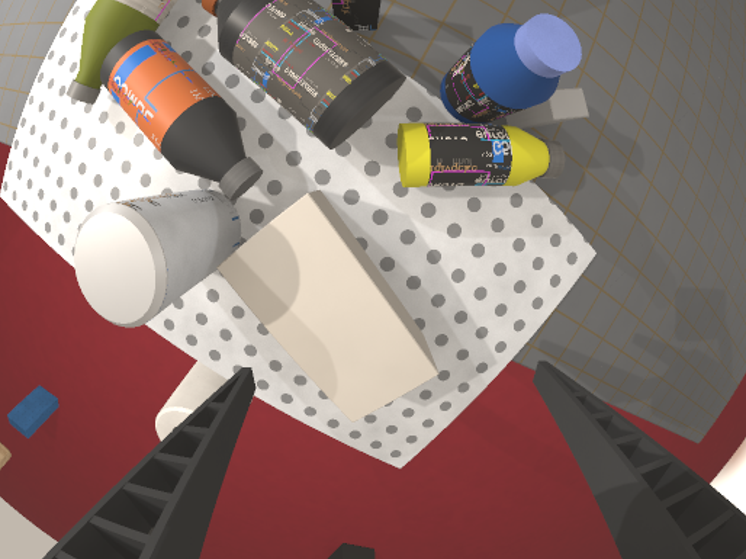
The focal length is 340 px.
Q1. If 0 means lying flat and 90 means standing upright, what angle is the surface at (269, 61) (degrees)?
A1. approximately 35°

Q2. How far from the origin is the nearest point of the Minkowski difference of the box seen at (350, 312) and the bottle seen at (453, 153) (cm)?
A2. approximately 5.0 cm

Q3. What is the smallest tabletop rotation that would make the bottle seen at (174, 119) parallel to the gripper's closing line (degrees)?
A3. approximately 50°

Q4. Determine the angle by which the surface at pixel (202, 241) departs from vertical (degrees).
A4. approximately 0°

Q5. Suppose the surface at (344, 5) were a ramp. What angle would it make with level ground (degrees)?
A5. approximately 90°

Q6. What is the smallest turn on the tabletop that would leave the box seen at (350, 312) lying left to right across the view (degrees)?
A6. approximately 56°

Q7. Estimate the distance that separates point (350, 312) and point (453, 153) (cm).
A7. approximately 12.0 cm

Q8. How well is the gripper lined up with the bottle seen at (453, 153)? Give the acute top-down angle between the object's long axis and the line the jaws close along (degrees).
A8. approximately 4°

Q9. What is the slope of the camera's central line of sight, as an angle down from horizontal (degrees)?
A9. approximately 73°

